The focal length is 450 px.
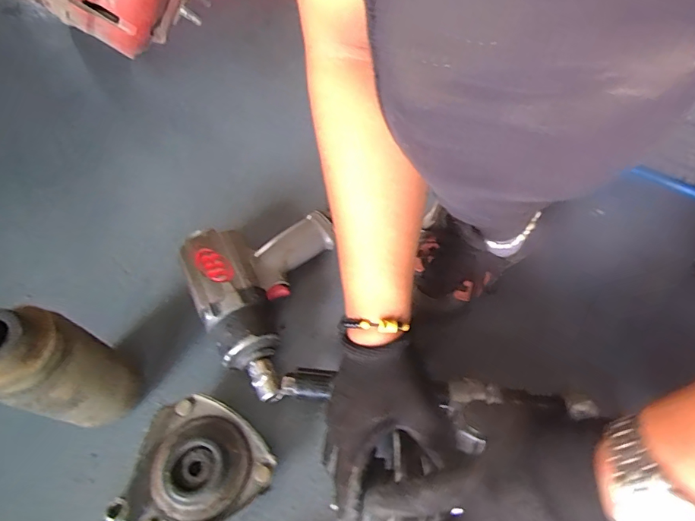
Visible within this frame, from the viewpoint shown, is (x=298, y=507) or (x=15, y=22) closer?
(x=298, y=507)

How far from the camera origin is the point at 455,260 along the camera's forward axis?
1.628 ft

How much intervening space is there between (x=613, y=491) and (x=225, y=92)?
30.83 inches

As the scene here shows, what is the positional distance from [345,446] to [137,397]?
0.840 feet

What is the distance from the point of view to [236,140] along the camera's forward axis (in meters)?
0.798

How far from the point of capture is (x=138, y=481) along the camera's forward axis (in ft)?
1.395

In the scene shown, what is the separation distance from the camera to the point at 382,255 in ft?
1.170

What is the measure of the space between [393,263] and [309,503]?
0.256m

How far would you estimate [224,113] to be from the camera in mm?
789

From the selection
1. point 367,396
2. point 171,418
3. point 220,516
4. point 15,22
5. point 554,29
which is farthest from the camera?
point 15,22

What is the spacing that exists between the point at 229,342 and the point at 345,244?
17.4 centimetres

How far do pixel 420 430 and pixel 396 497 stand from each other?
5.6cm

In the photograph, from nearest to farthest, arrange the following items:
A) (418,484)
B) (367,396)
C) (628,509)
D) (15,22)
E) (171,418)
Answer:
(628,509) → (418,484) → (367,396) → (171,418) → (15,22)

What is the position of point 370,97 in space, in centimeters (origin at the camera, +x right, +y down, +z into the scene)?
(1.8, -12.1, 33.4)

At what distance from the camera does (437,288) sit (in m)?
0.495

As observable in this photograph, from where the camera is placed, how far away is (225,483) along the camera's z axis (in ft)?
1.367

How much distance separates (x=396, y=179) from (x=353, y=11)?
11.9 centimetres

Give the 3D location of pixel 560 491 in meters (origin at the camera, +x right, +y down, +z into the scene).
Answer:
(0.121, 0.132, 0.247)

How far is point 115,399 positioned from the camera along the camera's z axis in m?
0.450

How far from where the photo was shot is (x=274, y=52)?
841mm

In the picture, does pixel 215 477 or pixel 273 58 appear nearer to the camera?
pixel 215 477

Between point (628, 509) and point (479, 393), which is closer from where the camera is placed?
point (628, 509)

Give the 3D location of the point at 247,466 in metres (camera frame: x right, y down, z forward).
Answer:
(-0.093, 0.193, 0.429)
